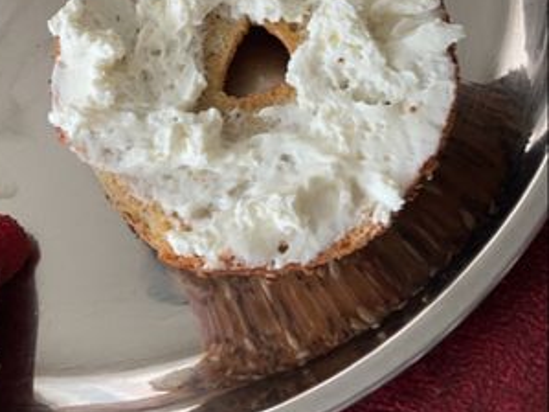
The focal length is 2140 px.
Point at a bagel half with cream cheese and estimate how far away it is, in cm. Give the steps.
Pixel: (278, 131)
Opposite edges: (54, 87), (454, 80)
Size in pixels = √((454 − 54)² + (87 − 80)²) = 400 px
Real size ≈ 9.4 cm
Distance from the camera = focal length × real size / size in pixels = 2140 × 9.4 / 400 = 50.3 cm
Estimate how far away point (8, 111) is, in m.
0.55
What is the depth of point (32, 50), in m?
0.56
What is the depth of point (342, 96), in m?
0.50
